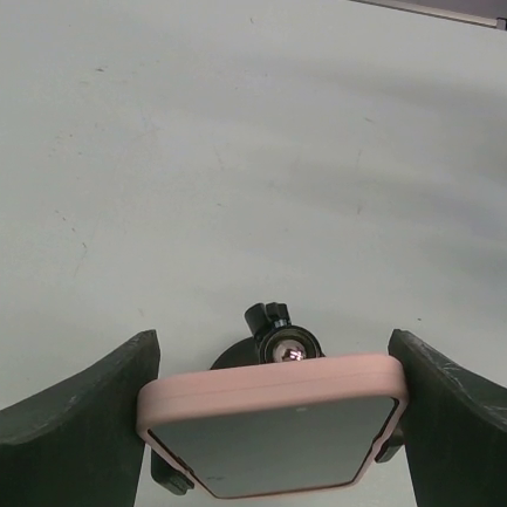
Distance from the end of the fingers to the pink phone, please. around 3.0 centimeters
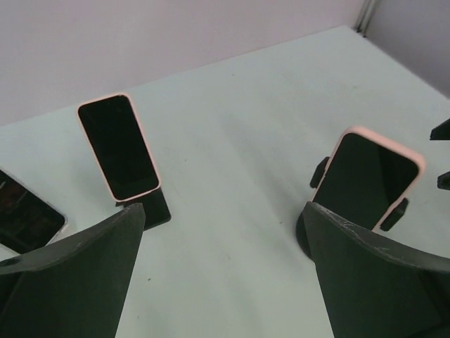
Distance from the end of the fingers to the pink phone at (373, 170), please. around 17.6 centimeters
